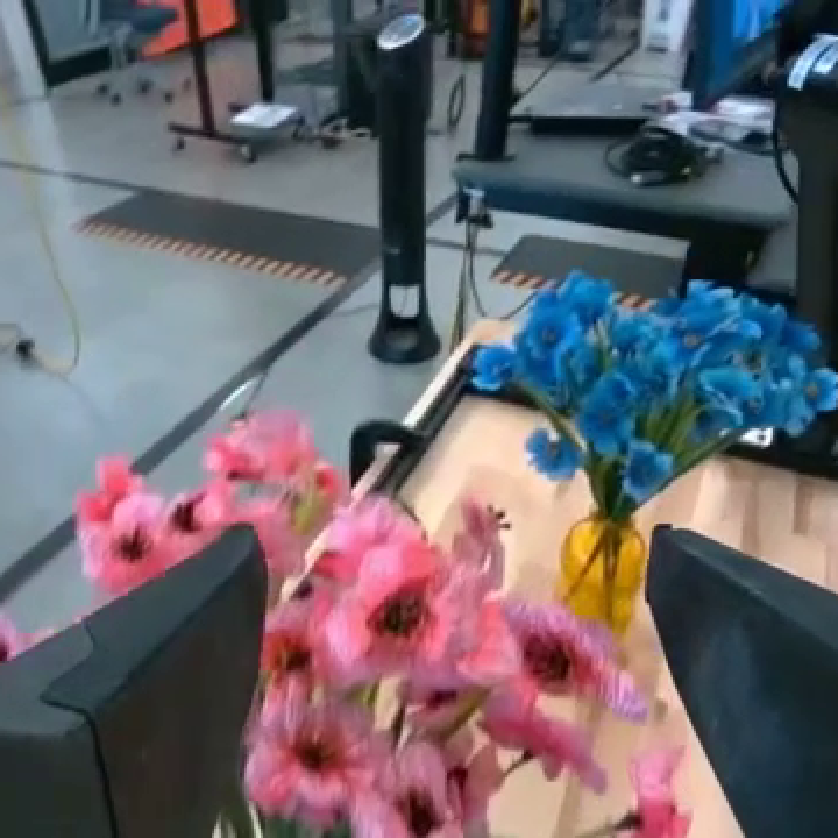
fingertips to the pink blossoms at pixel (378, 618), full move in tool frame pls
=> left: 0.5 in, then down: 1.5 in, then forward: 1.6 in
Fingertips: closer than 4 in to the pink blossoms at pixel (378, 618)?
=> yes
